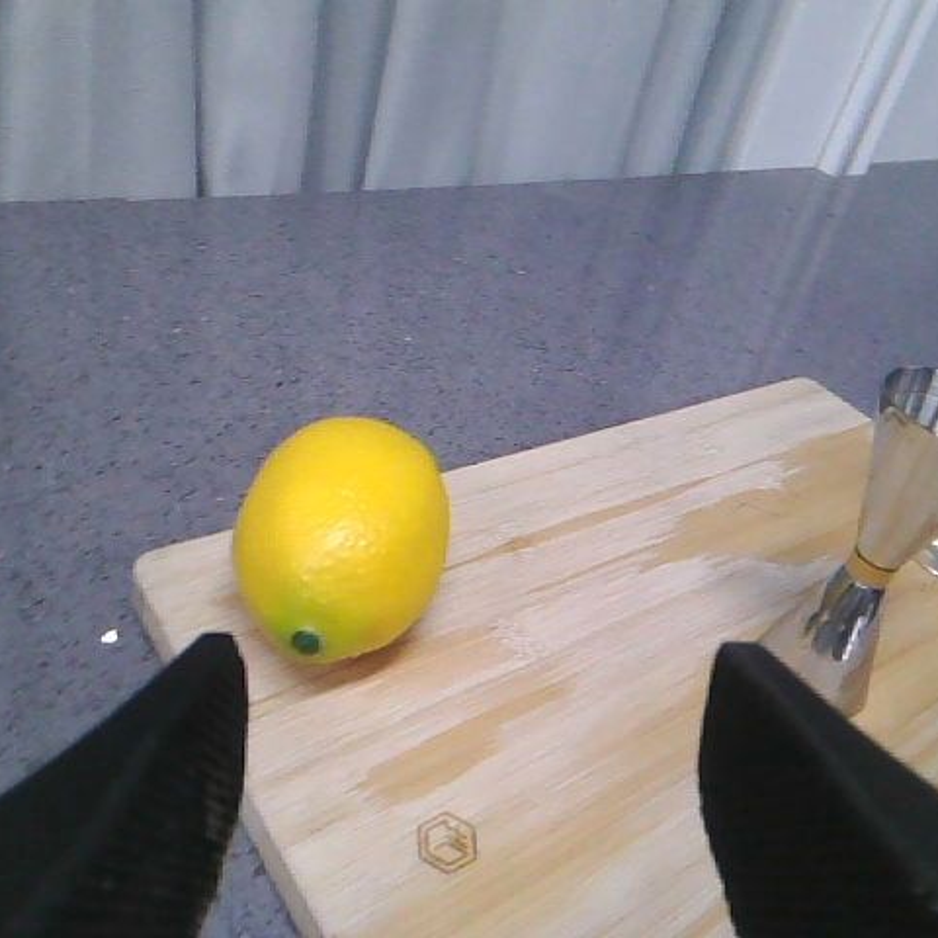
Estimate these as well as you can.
Q1. In the direction the gripper is pointing, would moving 2 inches take the fingertips beyond the lemon?
A1. no

Q2. On which side of the gripper's jaws does the lemon appear in the photo, left or right?
A2. left

